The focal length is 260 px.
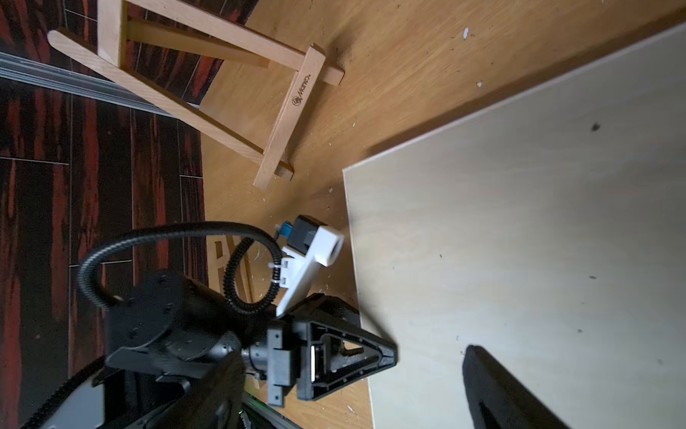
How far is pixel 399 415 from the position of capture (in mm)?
228

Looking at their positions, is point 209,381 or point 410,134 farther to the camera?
point 410,134

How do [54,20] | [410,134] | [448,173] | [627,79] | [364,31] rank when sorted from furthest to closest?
[54,20], [364,31], [410,134], [448,173], [627,79]

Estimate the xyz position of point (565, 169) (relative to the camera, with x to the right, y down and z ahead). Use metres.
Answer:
(0.143, -0.027, 0.163)

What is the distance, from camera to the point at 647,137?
13.8cm

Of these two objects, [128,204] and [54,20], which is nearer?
[54,20]

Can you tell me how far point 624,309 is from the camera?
0.142 metres

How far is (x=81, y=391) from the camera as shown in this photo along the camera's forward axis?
0.225 m

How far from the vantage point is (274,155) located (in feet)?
1.135

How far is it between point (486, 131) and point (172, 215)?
0.835 m

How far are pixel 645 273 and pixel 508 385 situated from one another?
14.2cm

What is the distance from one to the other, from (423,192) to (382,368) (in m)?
0.148

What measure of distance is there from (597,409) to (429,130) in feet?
0.694

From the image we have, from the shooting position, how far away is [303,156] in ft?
1.260

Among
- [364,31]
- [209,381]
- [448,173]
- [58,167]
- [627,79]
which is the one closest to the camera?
[209,381]

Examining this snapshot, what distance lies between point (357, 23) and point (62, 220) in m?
0.780

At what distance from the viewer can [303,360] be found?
21.6 centimetres

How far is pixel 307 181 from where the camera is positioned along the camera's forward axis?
376 millimetres

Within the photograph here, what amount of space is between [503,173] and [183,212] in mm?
843

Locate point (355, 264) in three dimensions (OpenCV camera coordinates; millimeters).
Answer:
(14, 50, 274)

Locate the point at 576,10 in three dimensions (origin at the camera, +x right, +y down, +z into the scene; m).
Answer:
(0.151, -0.123, 0.164)

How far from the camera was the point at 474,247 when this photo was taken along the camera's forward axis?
193 millimetres

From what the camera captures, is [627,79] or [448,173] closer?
[627,79]
